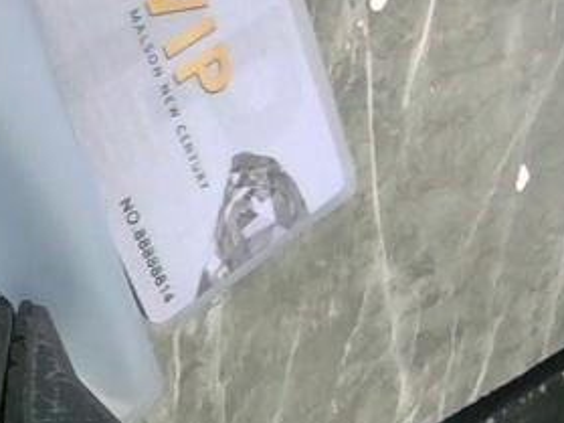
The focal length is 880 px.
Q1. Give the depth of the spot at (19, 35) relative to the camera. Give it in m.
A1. 0.124 metres.

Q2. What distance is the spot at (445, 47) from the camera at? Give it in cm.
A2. 28.0 centimetres.

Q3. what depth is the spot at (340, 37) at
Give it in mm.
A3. 238 millimetres.

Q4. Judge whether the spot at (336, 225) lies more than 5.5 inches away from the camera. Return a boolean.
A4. True

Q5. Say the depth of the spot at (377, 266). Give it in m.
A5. 0.264 metres.

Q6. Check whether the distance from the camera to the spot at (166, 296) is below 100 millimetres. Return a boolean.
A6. False

